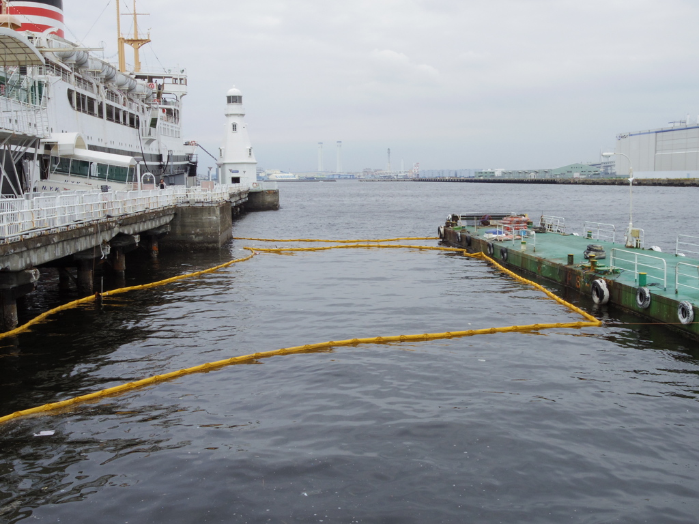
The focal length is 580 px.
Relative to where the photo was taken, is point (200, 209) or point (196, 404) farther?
point (200, 209)

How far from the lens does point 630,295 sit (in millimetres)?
19422

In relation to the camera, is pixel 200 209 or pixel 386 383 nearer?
pixel 386 383

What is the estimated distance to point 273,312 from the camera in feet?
68.5

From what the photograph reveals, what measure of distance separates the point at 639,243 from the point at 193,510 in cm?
2582

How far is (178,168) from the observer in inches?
2783

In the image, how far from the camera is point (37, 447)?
1034cm

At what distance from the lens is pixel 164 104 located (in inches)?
2793

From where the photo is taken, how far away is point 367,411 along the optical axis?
12.0m

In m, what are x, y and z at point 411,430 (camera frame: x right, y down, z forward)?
(1.17, 3.19, 11.05)

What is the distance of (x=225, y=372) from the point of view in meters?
14.5

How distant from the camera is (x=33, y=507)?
8547 mm

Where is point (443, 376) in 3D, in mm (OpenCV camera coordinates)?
(2259, 2768, 14047)

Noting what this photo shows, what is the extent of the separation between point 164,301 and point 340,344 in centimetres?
918

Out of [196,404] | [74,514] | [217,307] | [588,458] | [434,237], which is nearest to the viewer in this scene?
[74,514]

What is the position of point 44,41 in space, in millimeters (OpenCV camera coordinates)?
(-19856, -14309, 37938)

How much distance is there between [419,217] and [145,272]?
1826 inches

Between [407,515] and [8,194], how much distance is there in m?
21.2

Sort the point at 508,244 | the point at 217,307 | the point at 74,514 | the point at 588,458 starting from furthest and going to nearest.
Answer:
the point at 508,244 > the point at 217,307 > the point at 588,458 > the point at 74,514

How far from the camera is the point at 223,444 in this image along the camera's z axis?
10.5 meters

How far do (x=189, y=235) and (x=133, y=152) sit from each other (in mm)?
21288

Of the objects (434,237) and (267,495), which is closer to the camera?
(267,495)

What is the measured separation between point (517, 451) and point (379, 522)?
327 centimetres
